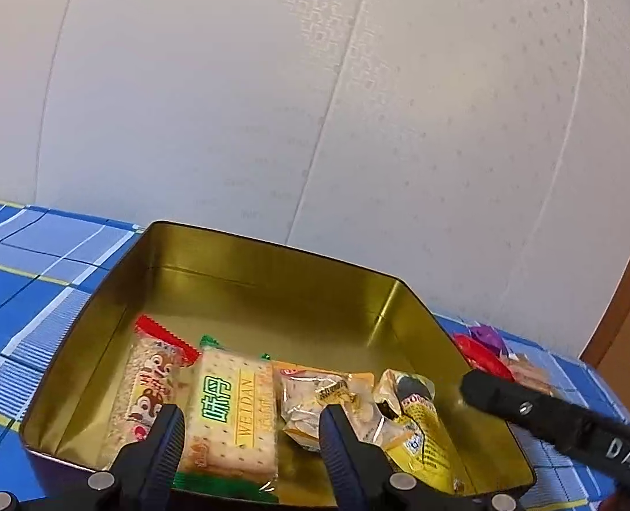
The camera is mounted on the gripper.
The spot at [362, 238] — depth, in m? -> About 0.515 metres.
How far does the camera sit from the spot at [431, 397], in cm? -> About 25.1 centimetres.
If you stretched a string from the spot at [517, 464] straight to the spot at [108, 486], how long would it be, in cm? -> About 23.3 centimetres.
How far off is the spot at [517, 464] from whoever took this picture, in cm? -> About 17.7 centimetres.
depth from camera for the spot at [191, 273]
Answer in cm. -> About 34.2 centimetres.
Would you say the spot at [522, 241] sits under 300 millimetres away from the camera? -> No.
